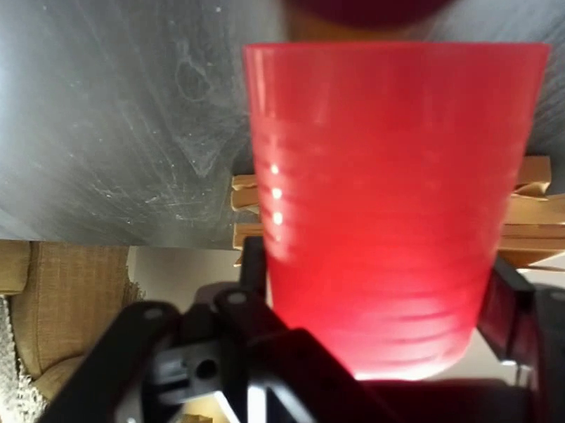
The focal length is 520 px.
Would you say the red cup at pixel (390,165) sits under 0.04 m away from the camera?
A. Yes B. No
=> B
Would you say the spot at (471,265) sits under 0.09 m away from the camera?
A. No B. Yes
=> A
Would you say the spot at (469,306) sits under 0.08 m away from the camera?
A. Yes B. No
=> B
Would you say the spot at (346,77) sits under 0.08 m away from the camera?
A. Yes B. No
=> B
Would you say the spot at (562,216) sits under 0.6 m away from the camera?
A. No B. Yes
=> B
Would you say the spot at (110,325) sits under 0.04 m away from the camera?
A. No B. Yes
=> A
